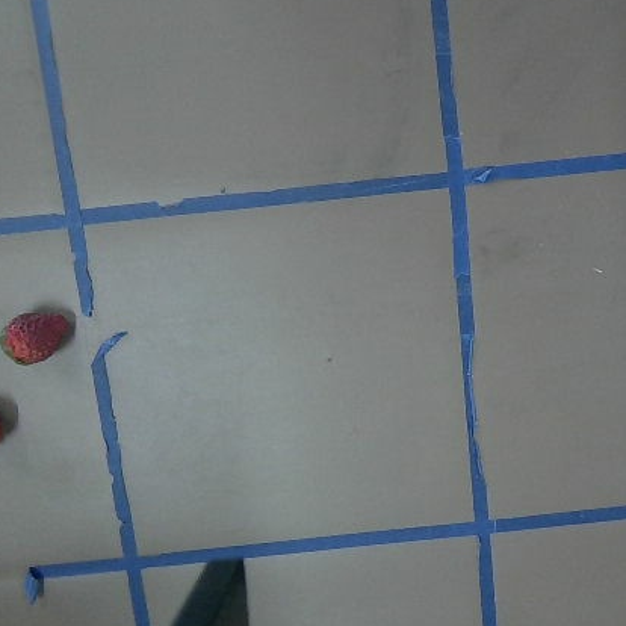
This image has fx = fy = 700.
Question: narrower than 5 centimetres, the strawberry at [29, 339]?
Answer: yes

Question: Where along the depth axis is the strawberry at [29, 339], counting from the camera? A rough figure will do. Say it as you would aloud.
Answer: forty-three centimetres

